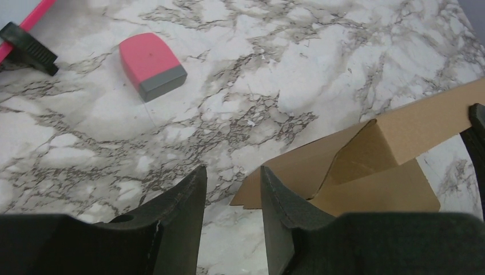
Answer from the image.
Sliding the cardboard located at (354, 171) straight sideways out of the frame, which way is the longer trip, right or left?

Left.

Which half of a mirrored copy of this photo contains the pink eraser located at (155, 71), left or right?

Right.

